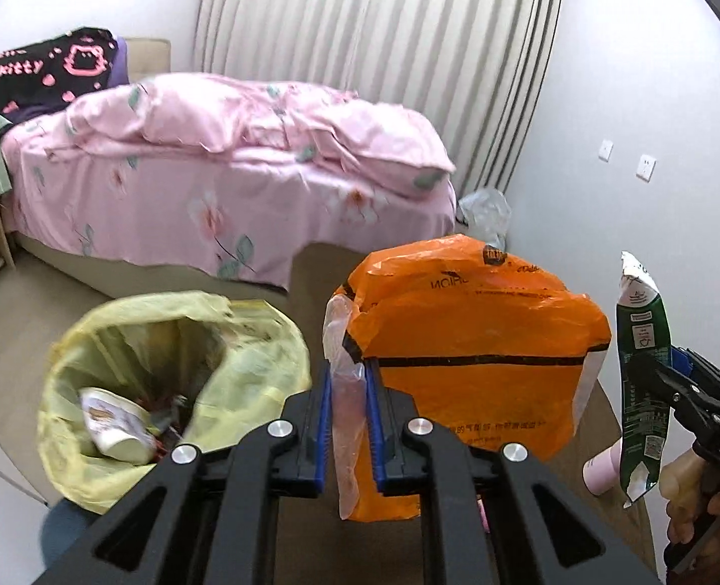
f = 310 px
### I'd like the distance from the camera to the surface at (429, 274). (Unit: metres)
0.114 m

### I'd like to know the distance between the surface at (429, 274) and the surface at (600, 347). (Unit: metres)
0.117 m

### Is the surface at (238, 372) at a shallower depth than the surface at (600, 347)? (Y/N)
N

